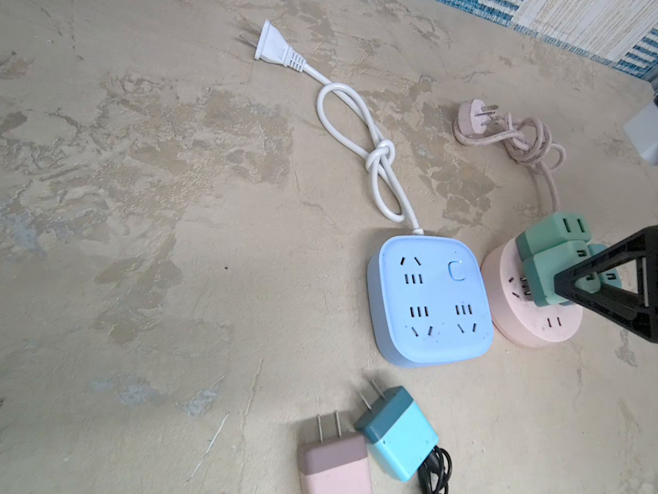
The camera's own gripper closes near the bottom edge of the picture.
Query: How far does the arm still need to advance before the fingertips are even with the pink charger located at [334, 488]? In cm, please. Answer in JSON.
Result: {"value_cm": 7.4}
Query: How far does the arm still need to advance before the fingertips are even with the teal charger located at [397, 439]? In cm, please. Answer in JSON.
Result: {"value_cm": 10.1}
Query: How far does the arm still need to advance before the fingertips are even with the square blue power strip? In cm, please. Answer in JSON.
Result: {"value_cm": 17.4}
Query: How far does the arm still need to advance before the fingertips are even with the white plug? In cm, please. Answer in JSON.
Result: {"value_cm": 30.6}
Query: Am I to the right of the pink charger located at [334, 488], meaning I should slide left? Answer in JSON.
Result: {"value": true}
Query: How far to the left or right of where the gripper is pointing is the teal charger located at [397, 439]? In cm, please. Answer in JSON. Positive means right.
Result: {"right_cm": 2.2}
